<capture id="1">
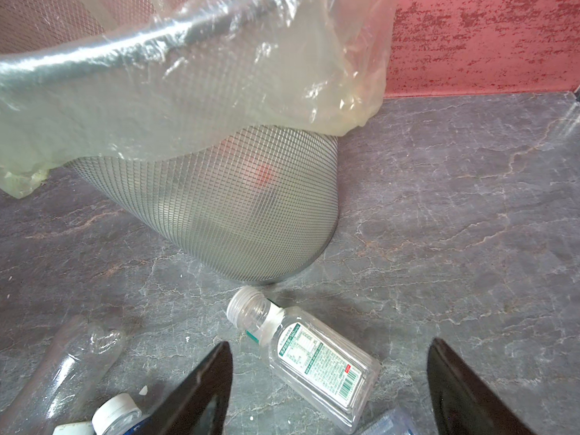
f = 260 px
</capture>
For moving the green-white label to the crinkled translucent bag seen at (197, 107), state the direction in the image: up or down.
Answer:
up
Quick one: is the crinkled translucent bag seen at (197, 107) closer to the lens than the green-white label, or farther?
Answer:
closer
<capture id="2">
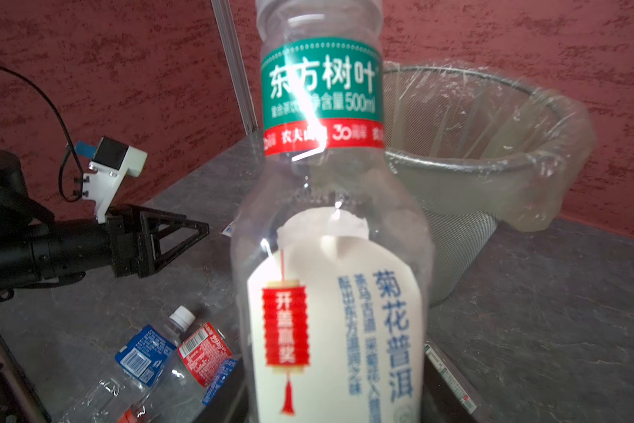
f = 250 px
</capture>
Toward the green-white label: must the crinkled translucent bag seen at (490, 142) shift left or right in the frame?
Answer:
left
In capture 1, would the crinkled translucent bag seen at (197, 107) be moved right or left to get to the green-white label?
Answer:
right
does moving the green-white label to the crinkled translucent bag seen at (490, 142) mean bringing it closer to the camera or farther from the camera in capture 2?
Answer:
farther
